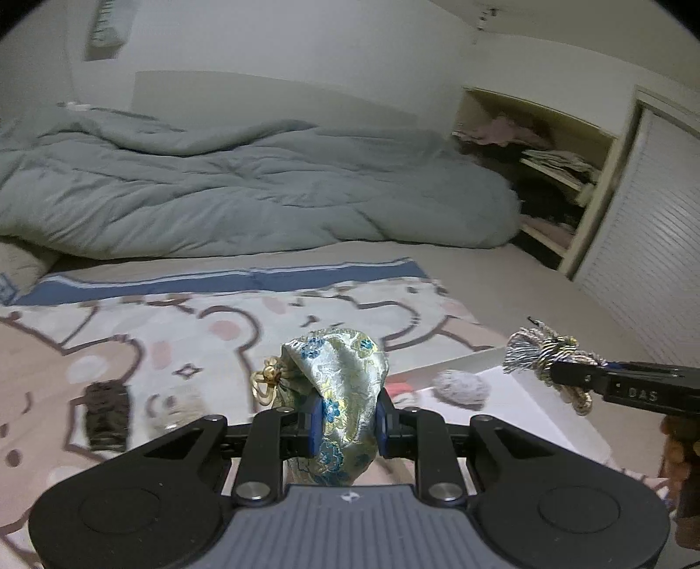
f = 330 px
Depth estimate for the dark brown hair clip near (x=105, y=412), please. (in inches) 10.7
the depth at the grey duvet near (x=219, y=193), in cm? 67.3
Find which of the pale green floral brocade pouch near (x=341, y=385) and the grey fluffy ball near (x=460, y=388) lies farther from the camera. grey fluffy ball
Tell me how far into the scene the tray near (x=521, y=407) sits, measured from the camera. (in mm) 478
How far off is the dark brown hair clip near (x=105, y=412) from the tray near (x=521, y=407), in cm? 59.0
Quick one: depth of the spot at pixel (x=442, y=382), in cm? 45.3
